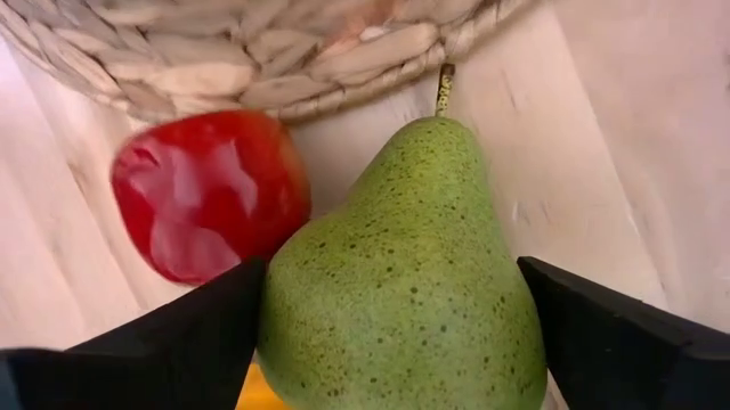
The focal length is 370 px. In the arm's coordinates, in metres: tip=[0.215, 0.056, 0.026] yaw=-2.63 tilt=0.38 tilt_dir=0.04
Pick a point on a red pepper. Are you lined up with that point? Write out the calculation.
Red pepper: pixel (208, 194)
Spot straight below the gripper: (398, 268)
Offset right in the image ≈ -0.056 m
Offset up in the image ≈ 0.020 m
Image right, in the arm's axes = (cos(yaw), sin(yaw)) = (cos(-2.63), sin(-2.63)) = (-0.872, -0.490)
Image up, in the arm's axes = (-sin(yaw), cos(yaw)) = (0.490, -0.872)
Move = offset right × image right + offset up × image up = -0.056 × (-0.872, -0.490) + 0.020 × (0.490, -0.872) = (0.059, 0.010) m
Goal = tip + move = (0.215, 0.056) + (0.059, 0.010) = (0.274, 0.066) m
Length of the move = √(0.059² + 0.010²) = 0.060 m
Lined up (within 0.02 m)? 0.060 ≥ 0.02, so no
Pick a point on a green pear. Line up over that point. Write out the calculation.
Green pear: pixel (405, 286)
Spot straight below the gripper: (398, 268)
Offset right in the image ≈ 0.009 m
Offset up in the image ≈ 0.009 m (measured in the arm's xy plane; from this camera angle, the point appears below the landing spot)
Image right, in the arm's axes = (cos(yaw), sin(yaw)) = (cos(-2.63), sin(-2.63)) = (-0.872, -0.490)
Image up, in the arm's axes = (-sin(yaw), cos(yaw)) = (0.490, -0.872)
Move = offset right × image right + offset up × image up = 0.009 × (-0.872, -0.490) + 0.009 × (0.490, -0.872) = (-0.003, -0.012) m
Goal = tip + move = (0.215, 0.056) + (-0.003, -0.012) = (0.212, 0.044) m
Length of the move = √((-0.003)² + (-0.012)²) = 0.012 m
Lined up already (within 0.02 m)? 0.012 < 0.02, so yes
